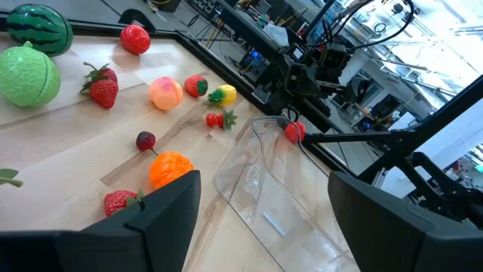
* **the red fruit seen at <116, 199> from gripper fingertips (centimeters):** 15
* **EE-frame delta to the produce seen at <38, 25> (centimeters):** 24 left, then 8 up, then 21 forward
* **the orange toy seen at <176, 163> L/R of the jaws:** left
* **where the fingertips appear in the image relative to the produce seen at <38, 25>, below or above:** below
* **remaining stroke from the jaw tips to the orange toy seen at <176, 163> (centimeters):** 13
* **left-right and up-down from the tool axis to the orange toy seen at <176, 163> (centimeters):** 8 left, then 5 down
